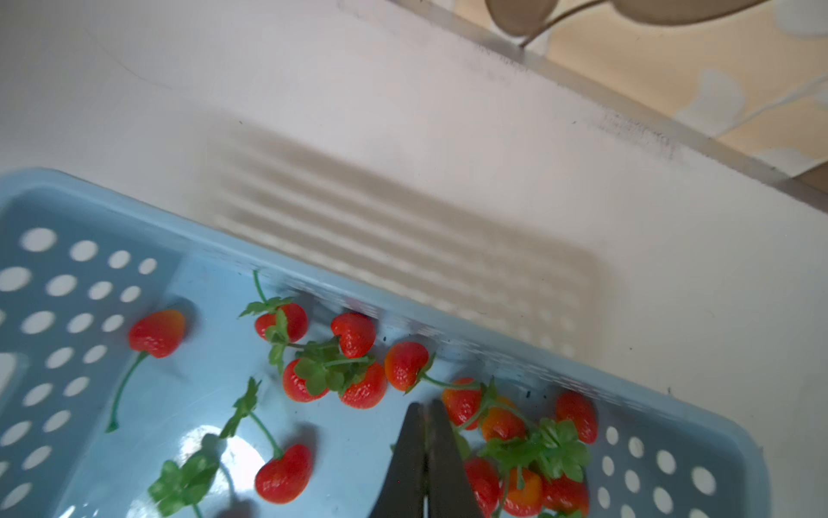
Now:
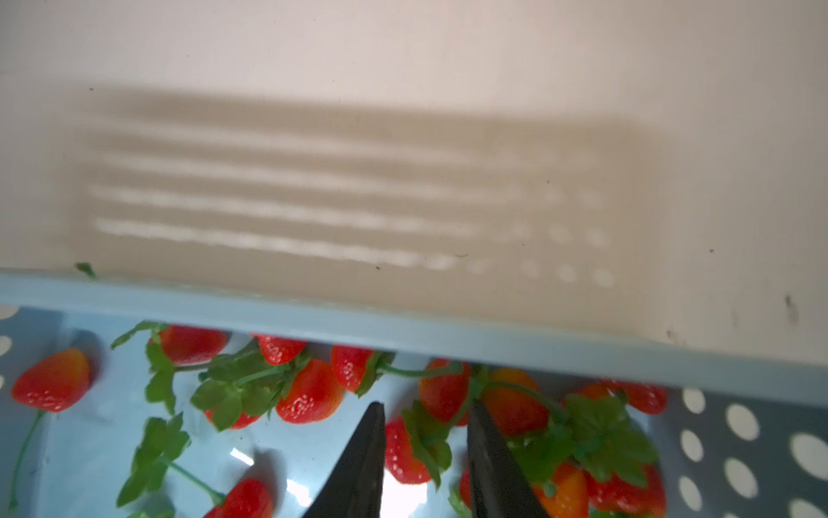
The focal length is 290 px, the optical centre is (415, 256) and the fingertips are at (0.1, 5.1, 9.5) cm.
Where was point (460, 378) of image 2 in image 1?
[476, 394]
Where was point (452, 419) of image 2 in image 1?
[464, 422]
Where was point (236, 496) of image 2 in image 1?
[293, 454]
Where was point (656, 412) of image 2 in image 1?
[590, 442]
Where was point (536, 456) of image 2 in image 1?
[514, 455]
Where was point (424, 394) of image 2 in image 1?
[447, 400]
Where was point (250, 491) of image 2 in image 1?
[301, 453]
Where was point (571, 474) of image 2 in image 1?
[533, 476]
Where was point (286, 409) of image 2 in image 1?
[352, 392]
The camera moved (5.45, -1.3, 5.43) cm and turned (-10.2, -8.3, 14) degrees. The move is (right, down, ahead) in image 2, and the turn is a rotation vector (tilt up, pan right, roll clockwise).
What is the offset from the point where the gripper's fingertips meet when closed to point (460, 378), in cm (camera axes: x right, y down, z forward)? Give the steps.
Match in image 1: (476, 394)
Lens distortion: small
Corrected for the turn = (476, 394) rotated by (10.2, 8.3, -14) degrees = (542, 317)
Shift in x = 542 - 460 = 82 px
Pixels from centre = 542 - 415 = 127 px
Depth = (focal length * move right - pixels from centre * move ahead) / shift = (290 * 5.45 - 127 * 5.43) / 82 = (1580.5 - 689.61) / 82 = 890.89 / 82 = 10.9 cm
Right of the camera ~ 1.7 cm
Down from the camera ~ 4.3 cm
From the fingertips = (right, down, depth) - fingertips = (1.7, 4.3, 10.9) - (0.1, 5.1, 9.5) = (1.6, -0.8, 1.4) cm
Between the fingers? no
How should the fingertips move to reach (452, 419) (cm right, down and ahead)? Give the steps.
Match in image 1: (464, 422)
Lens distortion: small
Corrected for the turn = (464, 422) rotated by (10.2, 8.3, -14) degrees = (535, 344)
Shift in x = 535 - 452 = 83 px
Pixels from centre = 535 - 415 = 120 px
Depth = (focal length * move right - pixels from centre * move ahead) / shift = (290 * 5.45 - 120 * 5.43) / 83 = (1580.5 - 651.6) / 83 = 928.9 / 83 = 11.2 cm
Right of the camera ~ 1.4 cm
Down from the camera ~ 5.9 cm
From the fingertips = (right, down, depth) - fingertips = (1.4, 5.9, 11.2) - (0.1, 5.1, 9.5) = (1.3, 0.8, 1.7) cm
Between the fingers? maybe
